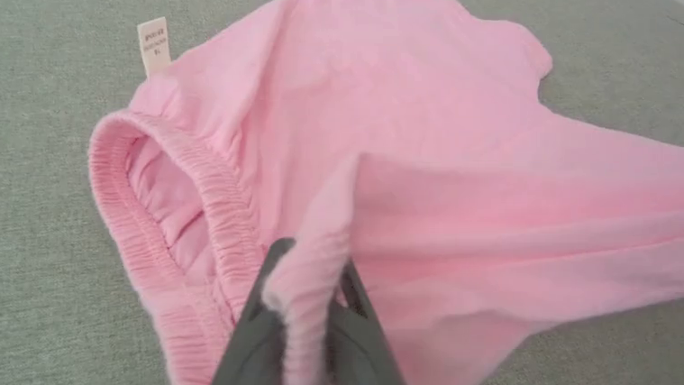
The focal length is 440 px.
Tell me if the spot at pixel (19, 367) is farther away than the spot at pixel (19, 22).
No.

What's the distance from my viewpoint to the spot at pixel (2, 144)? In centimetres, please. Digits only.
21

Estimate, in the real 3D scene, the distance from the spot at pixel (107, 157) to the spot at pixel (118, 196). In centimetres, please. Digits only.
2

